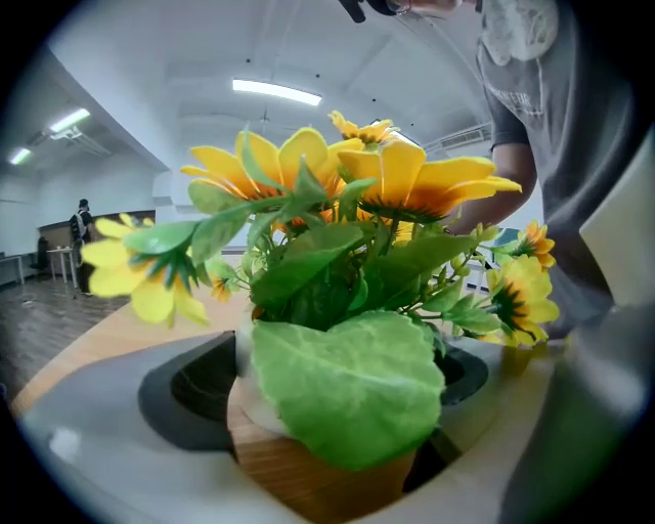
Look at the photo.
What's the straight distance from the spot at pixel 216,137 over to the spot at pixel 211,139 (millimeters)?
roughly 111 millimeters

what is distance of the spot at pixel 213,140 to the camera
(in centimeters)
roughly 219.9 centimeters

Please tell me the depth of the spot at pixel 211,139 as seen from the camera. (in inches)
roughly 85.6 inches

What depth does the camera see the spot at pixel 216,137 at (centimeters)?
roughly 220.8 centimeters

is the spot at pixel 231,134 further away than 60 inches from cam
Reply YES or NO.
YES

